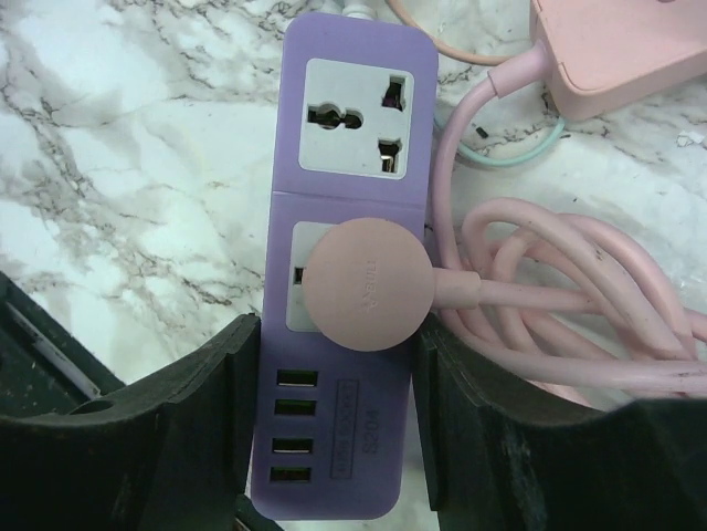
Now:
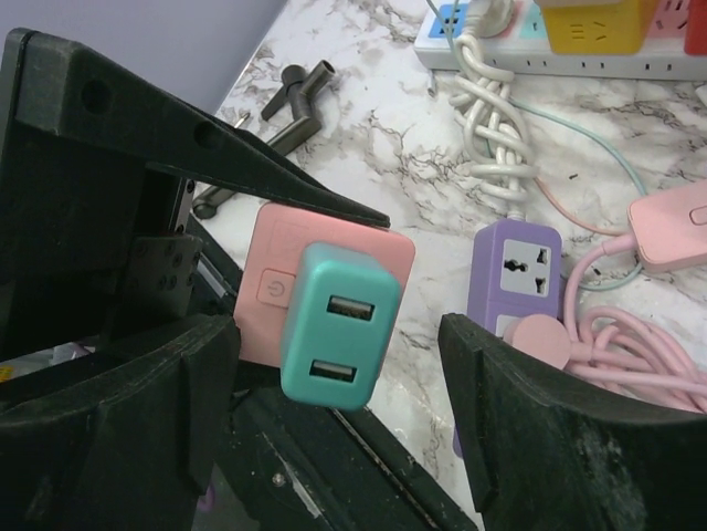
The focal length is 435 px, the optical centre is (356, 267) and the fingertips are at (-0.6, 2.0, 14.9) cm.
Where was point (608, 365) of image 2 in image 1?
[518, 310]
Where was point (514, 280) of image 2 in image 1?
[331, 148]
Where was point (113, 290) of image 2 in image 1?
out of view
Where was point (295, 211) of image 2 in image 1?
out of view
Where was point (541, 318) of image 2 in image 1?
[372, 223]
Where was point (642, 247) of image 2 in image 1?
[563, 64]
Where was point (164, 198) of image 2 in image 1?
out of view
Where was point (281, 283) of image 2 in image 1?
out of view
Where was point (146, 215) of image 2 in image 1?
out of view
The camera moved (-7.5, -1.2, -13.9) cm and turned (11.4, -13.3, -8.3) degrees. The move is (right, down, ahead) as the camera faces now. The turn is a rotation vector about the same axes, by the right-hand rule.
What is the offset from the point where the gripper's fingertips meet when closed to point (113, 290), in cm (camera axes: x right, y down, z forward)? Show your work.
Match in image 1: out of view, so can't triangulate
Depth by eye ≈ 15.5 cm
Right of the camera = (x − centre x) × depth ÷ focal length = (113 − 356) × 15.5 ÷ 435 = -8.7 cm
Down from the camera = (y − centre y) × depth ÷ focal length = (290 − 267) × 15.5 ÷ 435 = 0.8 cm
Offset = (right, down, depth) − fingertips = (-8.7, 0.8, 15.5) − (-0.6, 2.0, 14.9) = (-8.1, -1.2, 0.6) cm
Between the fingers? no
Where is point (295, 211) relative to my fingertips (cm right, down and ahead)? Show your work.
Match in image 1: out of view, so can't triangulate
Depth by eye ≈ 15.2 cm
Right of the camera = (x − centre x) × depth ÷ focal length = (295 − 356) × 15.2 ÷ 435 = -2.1 cm
Down from the camera = (y − centre y) × depth ÷ focal length = (211 − 267) × 15.2 ÷ 435 = -2.0 cm
Offset = (right, down, depth) − fingertips = (-2.1, -2.0, 15.2) − (-0.6, 2.0, 14.9) = (-1.5, -4.0, 0.3) cm
Between the fingers? no
